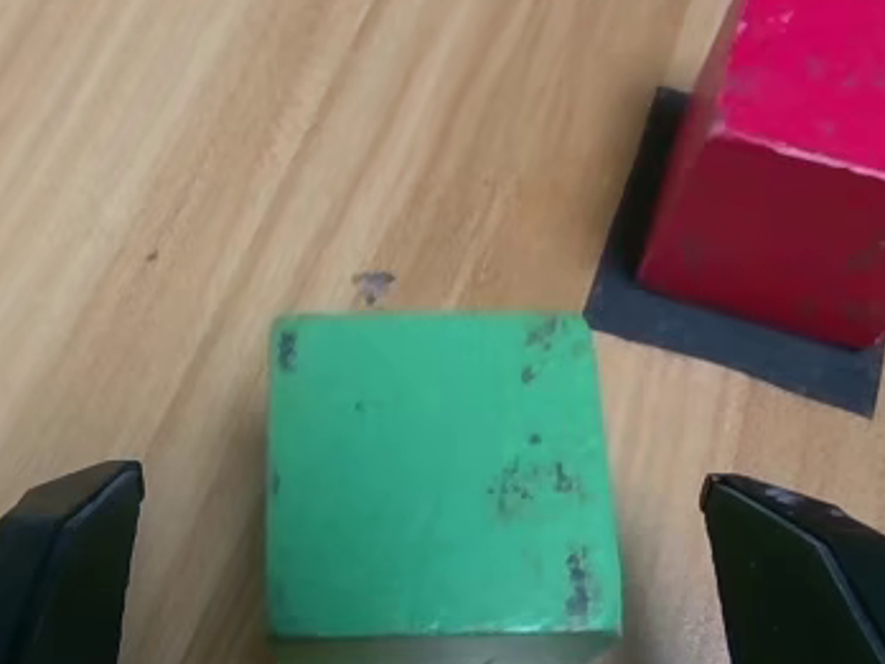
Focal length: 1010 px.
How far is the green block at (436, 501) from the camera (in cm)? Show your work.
Physical size ~ 3.8 cm
Endpoints: (269, 504), (612, 498)
Apparent size = sqrt((612 - 269)**2 + (504 - 498)**2) = 343 px
Distance = focal length * physical size / apparent size = 1010 * 3.8 / 343 = 11.2 cm
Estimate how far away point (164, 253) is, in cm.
17.4
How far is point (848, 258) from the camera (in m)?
0.147
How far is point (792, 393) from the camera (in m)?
0.161
